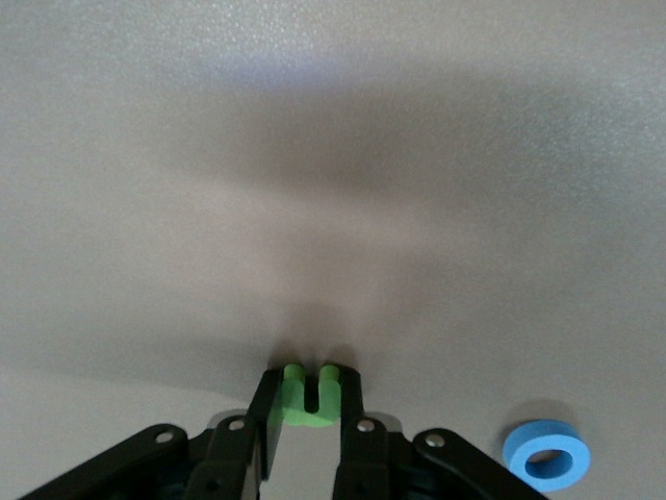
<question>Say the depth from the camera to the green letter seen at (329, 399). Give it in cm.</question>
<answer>Approximately 15.0 cm.</answer>
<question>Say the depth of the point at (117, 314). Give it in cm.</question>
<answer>Approximately 14.9 cm.</answer>
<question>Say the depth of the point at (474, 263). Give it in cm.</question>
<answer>Approximately 13.9 cm.</answer>
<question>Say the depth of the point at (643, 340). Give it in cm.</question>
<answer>Approximately 15.0 cm.</answer>
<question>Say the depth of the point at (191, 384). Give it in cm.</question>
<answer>Approximately 16.2 cm.</answer>
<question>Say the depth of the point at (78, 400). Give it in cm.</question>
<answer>Approximately 16.6 cm.</answer>
